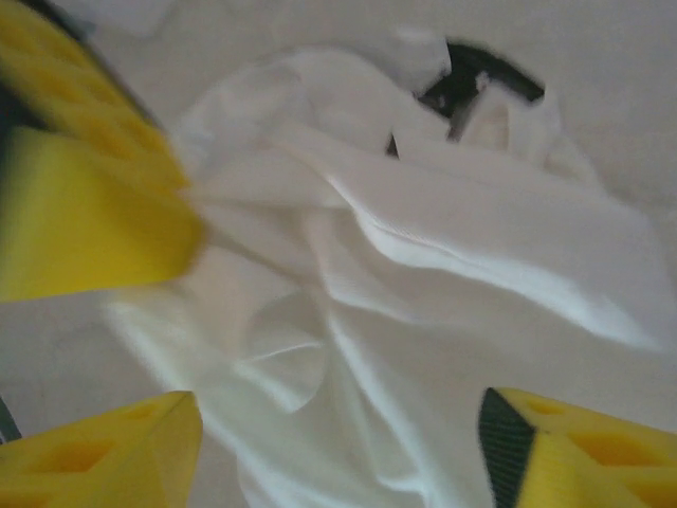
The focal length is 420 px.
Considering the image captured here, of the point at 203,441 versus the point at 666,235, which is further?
the point at 203,441

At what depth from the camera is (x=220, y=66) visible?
41.2 cm

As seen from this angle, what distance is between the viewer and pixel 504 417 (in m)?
0.08

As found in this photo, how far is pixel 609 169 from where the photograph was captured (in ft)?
0.73

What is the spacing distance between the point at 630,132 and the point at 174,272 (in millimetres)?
250

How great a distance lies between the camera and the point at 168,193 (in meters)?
0.09

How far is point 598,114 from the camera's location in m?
0.24

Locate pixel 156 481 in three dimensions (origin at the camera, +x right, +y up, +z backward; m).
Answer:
(-0.032, -0.041, -0.074)

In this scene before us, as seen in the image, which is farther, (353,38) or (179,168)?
(353,38)

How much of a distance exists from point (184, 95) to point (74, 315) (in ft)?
0.78

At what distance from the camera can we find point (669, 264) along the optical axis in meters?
0.20

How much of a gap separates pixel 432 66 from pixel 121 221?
0.28 meters

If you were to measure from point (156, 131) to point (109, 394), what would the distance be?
28.6 centimetres

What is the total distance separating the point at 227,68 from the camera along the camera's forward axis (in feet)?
1.33

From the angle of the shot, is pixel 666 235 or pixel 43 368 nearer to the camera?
pixel 666 235

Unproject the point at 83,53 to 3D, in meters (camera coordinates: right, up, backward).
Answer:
(-0.062, 0.050, -0.102)

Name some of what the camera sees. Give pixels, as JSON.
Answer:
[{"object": "cloth", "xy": [454, 243]}]

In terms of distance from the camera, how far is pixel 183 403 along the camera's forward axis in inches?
3.40
